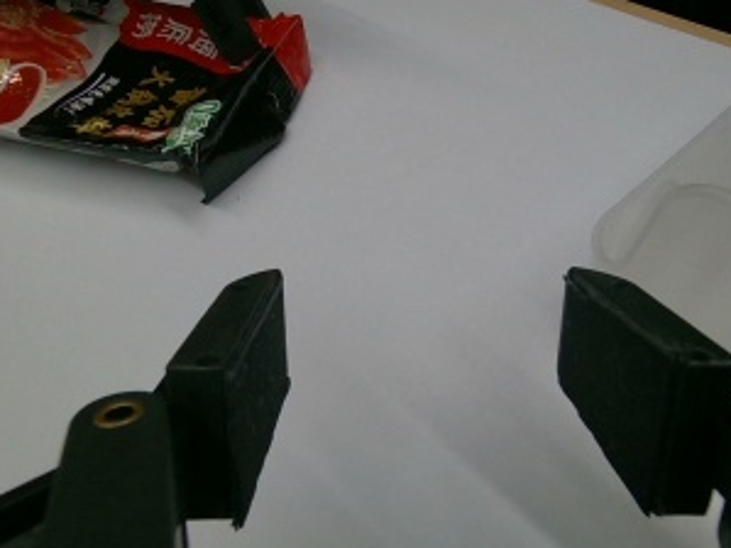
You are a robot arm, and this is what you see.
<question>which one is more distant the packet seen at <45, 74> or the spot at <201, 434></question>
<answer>The packet seen at <45, 74>.</answer>
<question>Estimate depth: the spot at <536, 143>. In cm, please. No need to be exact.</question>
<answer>Roughly 28 cm.</answer>
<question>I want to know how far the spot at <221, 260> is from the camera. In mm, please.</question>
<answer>Roughly 228 mm.</answer>
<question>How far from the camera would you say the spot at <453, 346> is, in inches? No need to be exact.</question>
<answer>Roughly 8 in.</answer>
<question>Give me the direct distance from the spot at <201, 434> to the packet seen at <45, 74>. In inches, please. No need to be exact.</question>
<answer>Roughly 11 in.</answer>
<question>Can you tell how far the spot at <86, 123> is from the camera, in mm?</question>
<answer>Roughly 264 mm.</answer>
